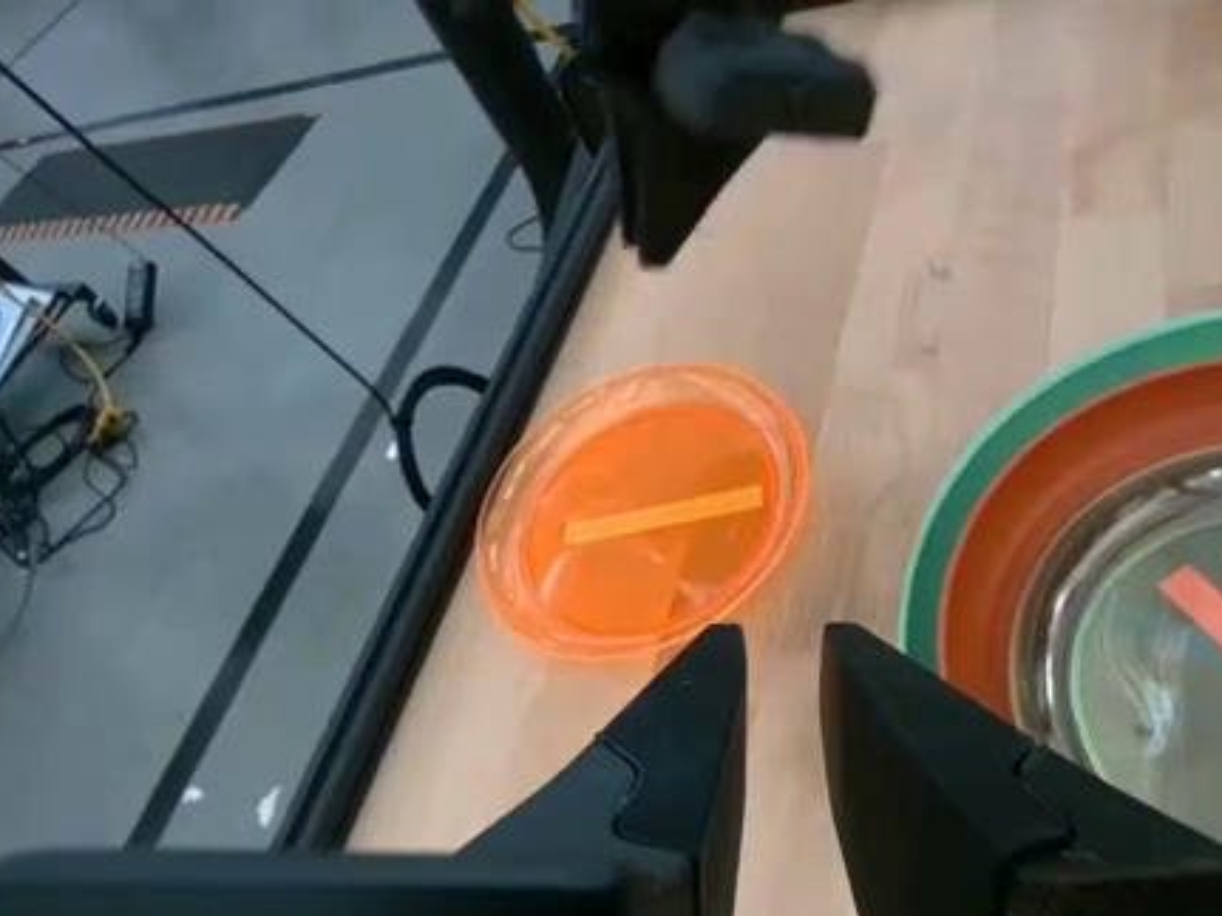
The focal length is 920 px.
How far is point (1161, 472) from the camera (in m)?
0.303
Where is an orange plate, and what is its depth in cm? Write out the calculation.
Location: (642, 514)
Edge pixels: (520, 632), (764, 387)
Size in the image = √((764 − 520)² + (632 − 387)²) = 346 px
Actual size ≈ 16.1 cm
Depth = focal length × actual size / size in the image = 920 × 16.1 / 346 = 42.8 cm
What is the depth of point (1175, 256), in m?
0.409
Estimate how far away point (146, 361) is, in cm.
246.0
